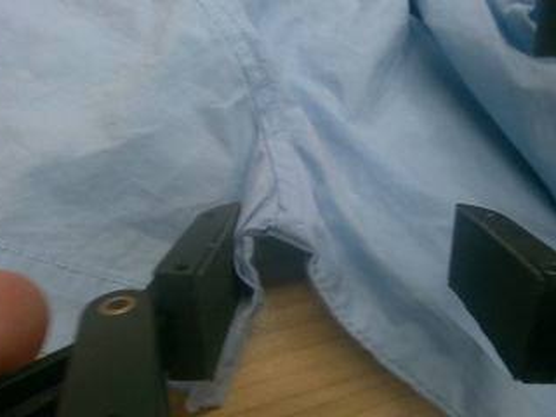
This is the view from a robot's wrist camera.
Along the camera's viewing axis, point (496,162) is 5.4 inches out.
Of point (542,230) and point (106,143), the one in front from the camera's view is point (106,143).
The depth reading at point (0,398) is 2.3 inches.
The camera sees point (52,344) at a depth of 3.3 inches.
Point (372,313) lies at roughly 3.7 inches from the camera.
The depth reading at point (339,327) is 4.0 inches.
